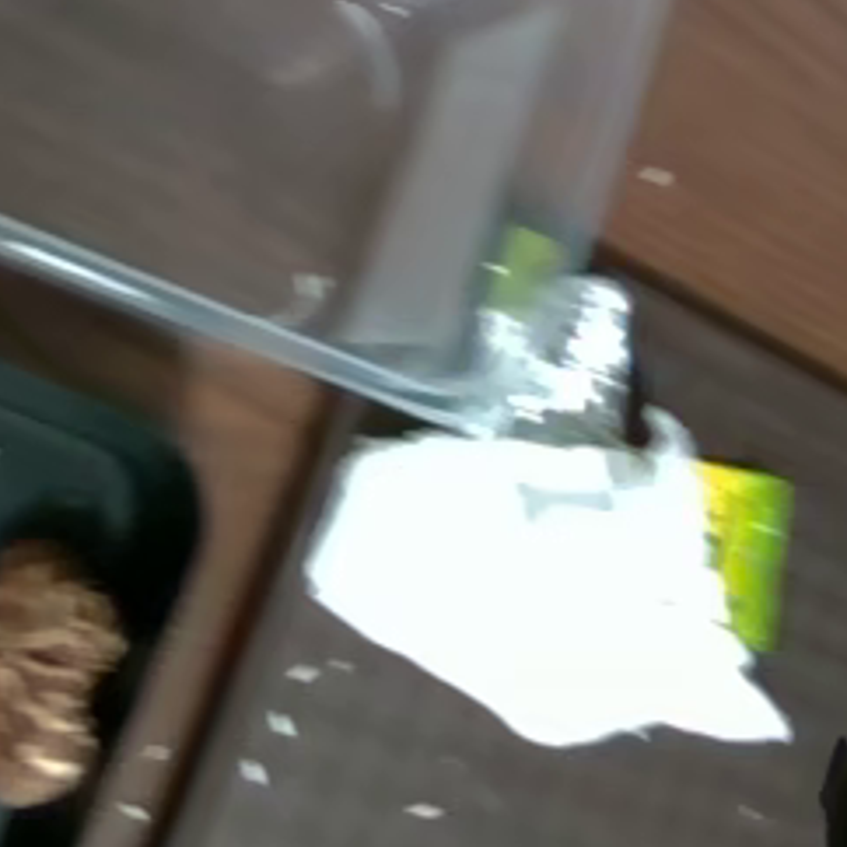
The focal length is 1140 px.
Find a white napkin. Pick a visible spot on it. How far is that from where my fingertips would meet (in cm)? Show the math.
Where the fingertips would meet: at (288, 789), depth: about 9.5 cm
White napkin: at (512, 558), depth: about 31.4 cm
Ahead = object depth - fingertip depth = 31.4 - 9.5 = 21.9 cm
Right of the fingertips: about 6.0 cm
Down from the fingertips: about 1.4 cm
Distance = sqrt(ahead^2 + right^2 + down^2) = sqrt(21.9^2 + 6.0^2 + 1.4^2) = 22.8 cm
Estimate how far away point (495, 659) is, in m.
0.33
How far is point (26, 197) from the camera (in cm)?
29.7
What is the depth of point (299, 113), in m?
0.32
